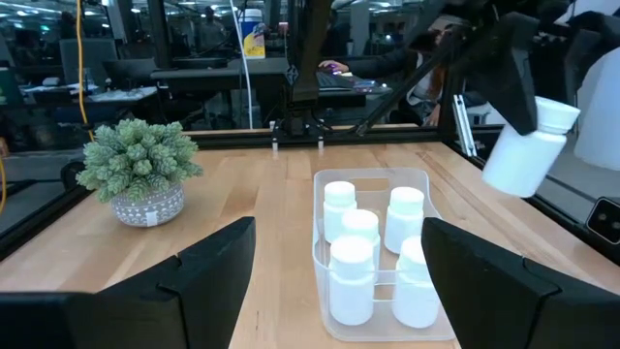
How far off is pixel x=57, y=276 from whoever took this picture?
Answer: 350 mm
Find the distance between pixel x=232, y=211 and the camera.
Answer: 480 mm
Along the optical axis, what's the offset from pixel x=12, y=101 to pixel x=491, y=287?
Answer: -1843 mm
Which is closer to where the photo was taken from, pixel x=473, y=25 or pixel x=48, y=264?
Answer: pixel x=473, y=25
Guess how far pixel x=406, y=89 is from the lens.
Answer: 692 mm
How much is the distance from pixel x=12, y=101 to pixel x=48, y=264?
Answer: 2250 mm
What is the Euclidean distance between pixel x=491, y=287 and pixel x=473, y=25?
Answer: 239 mm
